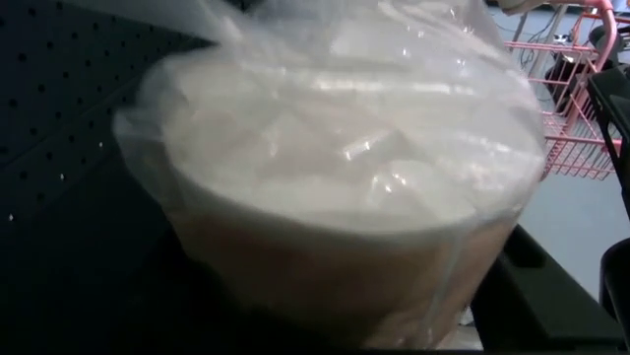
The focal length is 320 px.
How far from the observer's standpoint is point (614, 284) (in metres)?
0.40

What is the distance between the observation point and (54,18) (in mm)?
277

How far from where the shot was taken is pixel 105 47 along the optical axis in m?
0.33

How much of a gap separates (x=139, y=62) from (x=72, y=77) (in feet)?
0.27

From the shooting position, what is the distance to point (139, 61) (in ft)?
1.20

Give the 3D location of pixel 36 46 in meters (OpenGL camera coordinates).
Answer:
(-0.228, 0.112, -0.268)

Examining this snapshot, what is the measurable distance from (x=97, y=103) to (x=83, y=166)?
0.06 m

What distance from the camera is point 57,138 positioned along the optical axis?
28.9 centimetres

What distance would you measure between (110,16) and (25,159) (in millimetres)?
164

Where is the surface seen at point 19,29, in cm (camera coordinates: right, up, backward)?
(-22.9, 12.0, -25.4)

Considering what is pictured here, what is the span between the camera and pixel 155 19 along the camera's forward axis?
382mm

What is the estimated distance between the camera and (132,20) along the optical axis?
35.3 cm

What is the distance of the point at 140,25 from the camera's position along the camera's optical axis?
1.193ft

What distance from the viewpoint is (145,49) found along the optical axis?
0.37m

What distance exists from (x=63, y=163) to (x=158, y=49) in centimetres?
17.7

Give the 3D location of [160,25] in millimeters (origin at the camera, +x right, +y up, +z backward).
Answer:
(-184, 190, -391)
